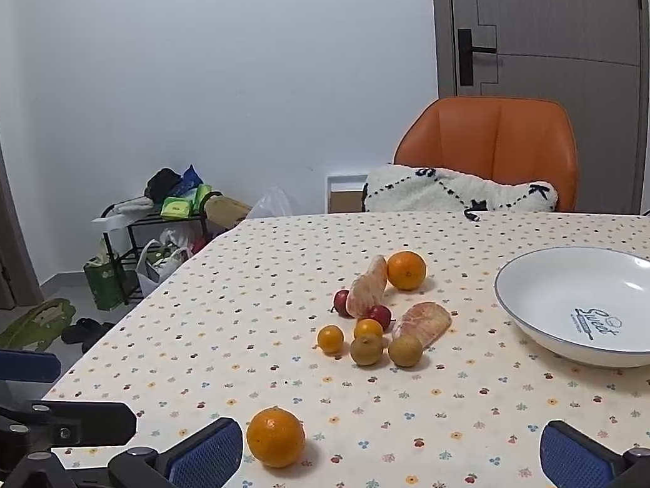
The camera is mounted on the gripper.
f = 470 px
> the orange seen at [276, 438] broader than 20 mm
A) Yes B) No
A)
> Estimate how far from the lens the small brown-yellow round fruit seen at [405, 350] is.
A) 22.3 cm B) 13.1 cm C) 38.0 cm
C)
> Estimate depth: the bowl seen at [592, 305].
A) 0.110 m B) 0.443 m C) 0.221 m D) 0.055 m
B)
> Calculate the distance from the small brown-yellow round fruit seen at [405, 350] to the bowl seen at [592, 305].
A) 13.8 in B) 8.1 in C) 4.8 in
B)
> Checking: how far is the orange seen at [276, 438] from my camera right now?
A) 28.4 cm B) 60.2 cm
A)
